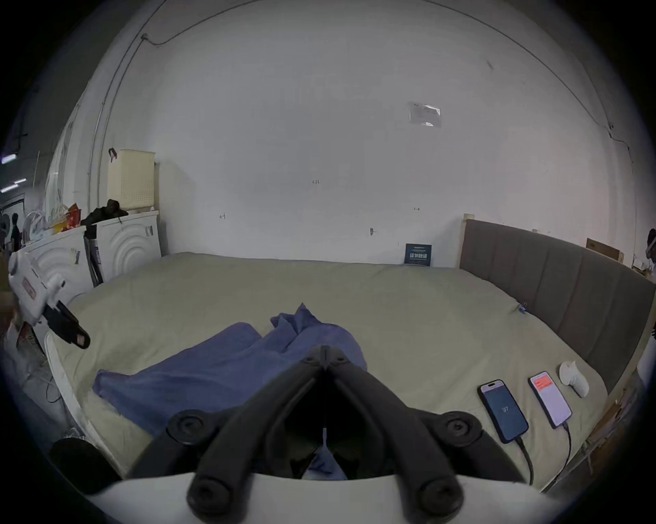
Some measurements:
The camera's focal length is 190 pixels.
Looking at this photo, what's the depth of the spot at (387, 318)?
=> Measured from the camera, the spot at (387, 318) is 533 millimetres away.
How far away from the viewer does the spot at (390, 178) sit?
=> The spot at (390, 178) has a depth from the camera of 1023 millimetres.
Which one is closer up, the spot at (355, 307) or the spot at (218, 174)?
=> When the spot at (355, 307) and the spot at (218, 174) are compared by distance to the camera, the closer is the spot at (355, 307).
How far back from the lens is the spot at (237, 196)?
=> The range from the camera to the spot at (237, 196) is 1114 millimetres.
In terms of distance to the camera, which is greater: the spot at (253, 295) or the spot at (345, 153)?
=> In terms of distance to the camera, between the spot at (253, 295) and the spot at (345, 153) the larger belongs to the spot at (345, 153).
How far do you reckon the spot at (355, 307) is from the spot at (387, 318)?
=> The direct distance between the spot at (355, 307) and the spot at (387, 318) works out to 112 millimetres.
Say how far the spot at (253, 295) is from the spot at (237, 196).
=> The distance from the spot at (253, 295) to the spot at (237, 196) is 776 millimetres.
